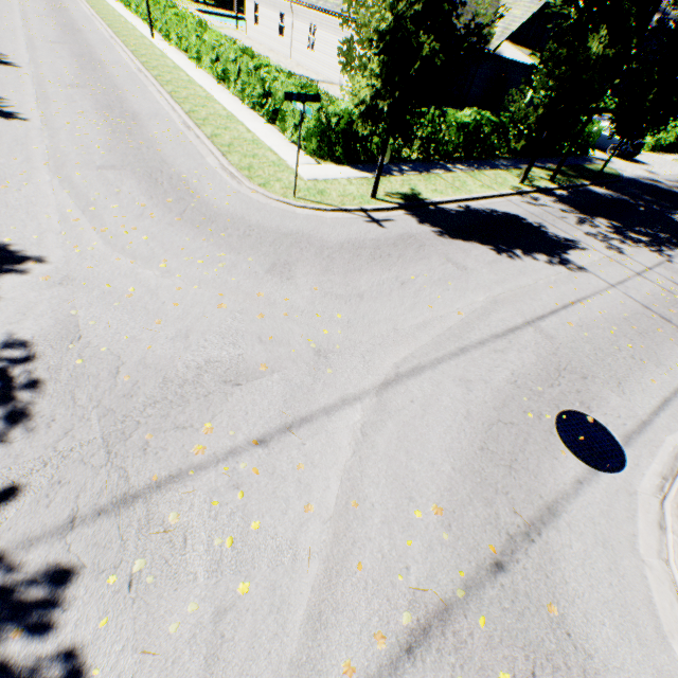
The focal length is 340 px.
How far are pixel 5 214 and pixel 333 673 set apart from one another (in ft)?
31.6

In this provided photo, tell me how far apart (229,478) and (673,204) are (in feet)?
77.6

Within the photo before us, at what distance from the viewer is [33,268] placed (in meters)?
6.04

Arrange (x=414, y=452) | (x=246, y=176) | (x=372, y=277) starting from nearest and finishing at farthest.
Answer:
(x=414, y=452), (x=372, y=277), (x=246, y=176)

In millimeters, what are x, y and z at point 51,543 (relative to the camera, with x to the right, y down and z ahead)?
(-2912, 2075, 3432)

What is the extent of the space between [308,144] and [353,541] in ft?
39.9

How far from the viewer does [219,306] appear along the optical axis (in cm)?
620

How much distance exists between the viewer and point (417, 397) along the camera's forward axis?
556 centimetres

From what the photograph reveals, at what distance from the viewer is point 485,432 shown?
5312 mm

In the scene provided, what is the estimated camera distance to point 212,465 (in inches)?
167

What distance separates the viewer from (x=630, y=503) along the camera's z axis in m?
4.90

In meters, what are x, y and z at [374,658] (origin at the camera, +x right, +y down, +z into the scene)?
(0.34, 3.07, 3.26)

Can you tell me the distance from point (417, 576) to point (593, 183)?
20.4 m

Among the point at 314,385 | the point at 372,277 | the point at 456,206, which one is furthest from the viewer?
the point at 456,206

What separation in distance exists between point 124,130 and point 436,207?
10.6 metres

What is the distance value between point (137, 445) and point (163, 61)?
22.8 m

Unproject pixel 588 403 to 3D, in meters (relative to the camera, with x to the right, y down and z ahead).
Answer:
(4.57, 1.17, 6.21)

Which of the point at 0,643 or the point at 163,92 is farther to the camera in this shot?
the point at 163,92

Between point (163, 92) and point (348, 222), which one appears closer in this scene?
point (348, 222)

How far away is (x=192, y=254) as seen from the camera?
7.14m

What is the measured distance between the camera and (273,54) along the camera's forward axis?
27406mm

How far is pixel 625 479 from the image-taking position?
17.0 feet

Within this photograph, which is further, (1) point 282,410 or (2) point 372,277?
(2) point 372,277
